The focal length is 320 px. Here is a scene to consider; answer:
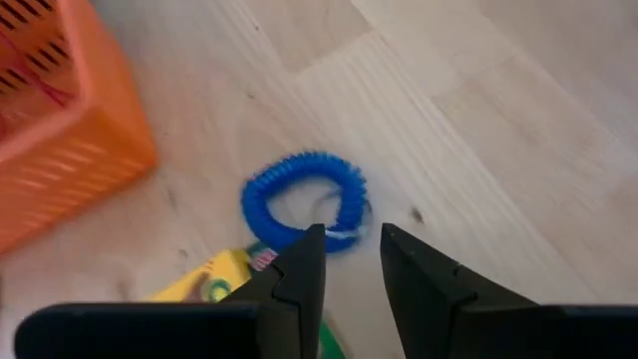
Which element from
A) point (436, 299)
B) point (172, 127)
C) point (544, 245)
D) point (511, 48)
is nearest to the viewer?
point (436, 299)

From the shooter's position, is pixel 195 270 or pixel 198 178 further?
pixel 198 178

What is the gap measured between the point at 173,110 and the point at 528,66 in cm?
17.4

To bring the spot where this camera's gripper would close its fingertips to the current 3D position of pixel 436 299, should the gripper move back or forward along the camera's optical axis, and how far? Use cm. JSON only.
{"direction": "back", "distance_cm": 4.5}

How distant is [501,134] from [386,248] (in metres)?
0.078

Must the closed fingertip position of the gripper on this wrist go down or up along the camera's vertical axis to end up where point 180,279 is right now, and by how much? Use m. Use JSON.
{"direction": "down", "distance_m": 0.020}

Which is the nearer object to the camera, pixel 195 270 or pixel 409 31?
pixel 195 270

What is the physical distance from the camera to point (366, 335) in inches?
4.68

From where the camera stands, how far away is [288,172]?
0.453 feet

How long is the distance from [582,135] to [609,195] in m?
0.026

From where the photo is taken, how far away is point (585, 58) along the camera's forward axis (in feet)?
0.450

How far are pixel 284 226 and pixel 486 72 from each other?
0.370 ft

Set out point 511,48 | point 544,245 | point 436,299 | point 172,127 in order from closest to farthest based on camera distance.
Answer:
point 436,299
point 544,245
point 511,48
point 172,127

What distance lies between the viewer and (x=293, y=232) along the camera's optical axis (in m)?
0.129

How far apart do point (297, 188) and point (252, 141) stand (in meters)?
0.035

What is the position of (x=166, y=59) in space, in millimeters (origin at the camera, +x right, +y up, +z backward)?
(-89, 71, -186)

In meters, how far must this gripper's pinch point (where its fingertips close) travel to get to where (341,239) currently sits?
0.017

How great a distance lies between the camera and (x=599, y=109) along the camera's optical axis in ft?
0.424

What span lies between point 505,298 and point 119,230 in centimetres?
16.2

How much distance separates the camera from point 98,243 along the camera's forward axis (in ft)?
0.504

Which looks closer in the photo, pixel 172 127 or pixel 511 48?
pixel 511 48

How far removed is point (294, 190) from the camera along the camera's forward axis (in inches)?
5.63

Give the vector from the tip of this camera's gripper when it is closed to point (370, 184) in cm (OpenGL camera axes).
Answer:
(1.1, 1.7, -2.8)

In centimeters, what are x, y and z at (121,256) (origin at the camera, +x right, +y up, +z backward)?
(-9.3, -3.5, -14.9)

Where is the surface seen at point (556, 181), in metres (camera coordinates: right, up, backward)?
(0.091, 0.000, -0.123)

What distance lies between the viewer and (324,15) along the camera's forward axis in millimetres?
173

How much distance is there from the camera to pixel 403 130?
143mm
